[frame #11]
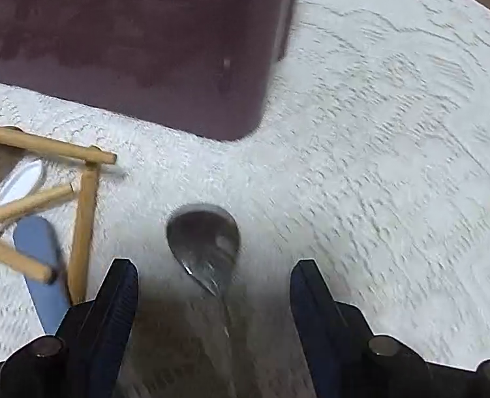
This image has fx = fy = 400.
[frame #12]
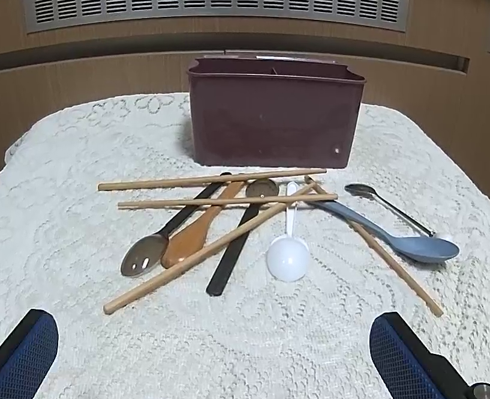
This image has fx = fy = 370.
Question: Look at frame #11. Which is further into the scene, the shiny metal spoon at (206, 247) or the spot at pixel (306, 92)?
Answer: spot at pixel (306, 92)

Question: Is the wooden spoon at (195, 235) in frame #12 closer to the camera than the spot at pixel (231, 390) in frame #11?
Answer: nope

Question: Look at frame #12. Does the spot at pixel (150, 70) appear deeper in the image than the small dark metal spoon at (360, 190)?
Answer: yep

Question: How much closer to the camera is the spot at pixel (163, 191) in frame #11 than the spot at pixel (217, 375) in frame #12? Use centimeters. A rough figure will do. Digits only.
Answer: 6

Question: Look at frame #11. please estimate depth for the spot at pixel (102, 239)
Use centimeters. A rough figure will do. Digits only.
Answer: 14

